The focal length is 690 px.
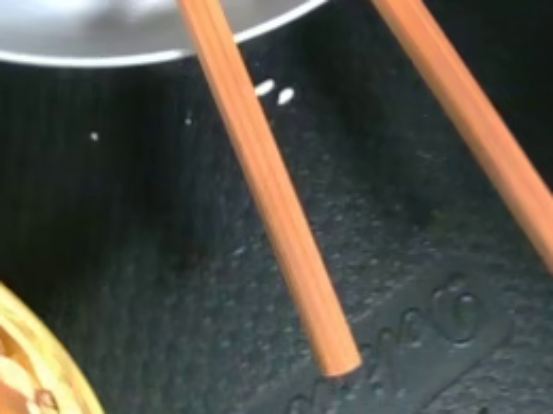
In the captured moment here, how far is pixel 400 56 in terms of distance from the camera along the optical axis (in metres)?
0.172

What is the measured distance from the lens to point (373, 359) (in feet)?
0.539

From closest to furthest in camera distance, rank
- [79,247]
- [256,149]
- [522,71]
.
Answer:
[256,149] < [79,247] < [522,71]

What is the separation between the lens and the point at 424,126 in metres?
0.172

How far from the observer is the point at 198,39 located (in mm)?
134

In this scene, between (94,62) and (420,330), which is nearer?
(94,62)

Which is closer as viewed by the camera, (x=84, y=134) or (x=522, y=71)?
(x=84, y=134)

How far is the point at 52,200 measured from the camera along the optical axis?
0.151 m

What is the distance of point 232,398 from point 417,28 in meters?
0.089

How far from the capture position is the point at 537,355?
0.173 m

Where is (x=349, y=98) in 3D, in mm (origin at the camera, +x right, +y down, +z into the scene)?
(17, -26, 168)

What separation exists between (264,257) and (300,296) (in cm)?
3.4

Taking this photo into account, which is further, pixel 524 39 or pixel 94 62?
pixel 524 39

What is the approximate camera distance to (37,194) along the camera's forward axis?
0.494 feet

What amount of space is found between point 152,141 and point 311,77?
0.041 metres

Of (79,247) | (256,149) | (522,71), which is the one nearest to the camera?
(256,149)

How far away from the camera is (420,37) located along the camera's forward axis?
13.9 cm

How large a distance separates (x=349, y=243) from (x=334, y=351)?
4.4cm

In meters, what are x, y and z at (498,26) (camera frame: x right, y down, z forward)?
(0.056, -0.045, 0.178)

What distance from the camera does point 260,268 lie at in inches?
6.31

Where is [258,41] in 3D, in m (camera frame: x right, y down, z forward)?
(-0.004, -0.039, 0.164)
